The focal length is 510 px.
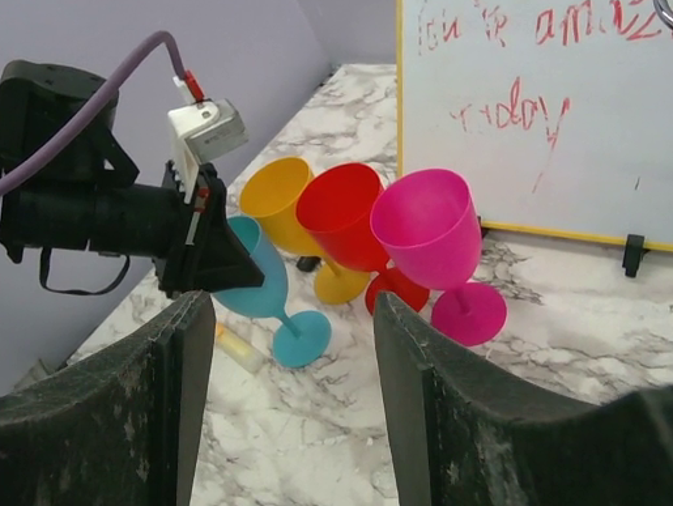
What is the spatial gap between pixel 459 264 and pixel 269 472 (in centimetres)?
28.2

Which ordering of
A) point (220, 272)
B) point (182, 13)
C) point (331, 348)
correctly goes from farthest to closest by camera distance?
point (182, 13), point (331, 348), point (220, 272)

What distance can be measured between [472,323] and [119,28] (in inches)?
24.89

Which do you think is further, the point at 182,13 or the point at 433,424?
the point at 182,13

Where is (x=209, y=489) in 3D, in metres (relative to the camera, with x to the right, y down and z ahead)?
(-0.131, 0.243, 0.526)

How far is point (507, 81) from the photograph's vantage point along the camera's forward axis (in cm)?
50.5

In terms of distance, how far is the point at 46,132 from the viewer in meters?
0.311

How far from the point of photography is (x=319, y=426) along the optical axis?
1.701 feet

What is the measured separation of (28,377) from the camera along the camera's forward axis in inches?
29.94

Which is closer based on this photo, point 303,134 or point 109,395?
point 109,395

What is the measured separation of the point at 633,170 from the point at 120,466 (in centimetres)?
49.3

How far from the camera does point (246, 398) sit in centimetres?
57.7

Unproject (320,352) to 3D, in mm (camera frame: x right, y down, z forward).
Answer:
(-18, 110, 571)

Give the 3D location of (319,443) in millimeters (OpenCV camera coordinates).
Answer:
(-17, 187, 508)

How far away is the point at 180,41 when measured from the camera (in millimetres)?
786

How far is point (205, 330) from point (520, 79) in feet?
1.508

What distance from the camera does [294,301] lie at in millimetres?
639

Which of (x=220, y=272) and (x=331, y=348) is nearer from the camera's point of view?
(x=220, y=272)

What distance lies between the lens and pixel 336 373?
0.550 m

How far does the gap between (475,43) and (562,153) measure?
14.0 centimetres

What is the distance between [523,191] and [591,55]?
13.7 cm

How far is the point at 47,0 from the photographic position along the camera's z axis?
644 mm

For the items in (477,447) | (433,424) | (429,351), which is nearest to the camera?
(477,447)
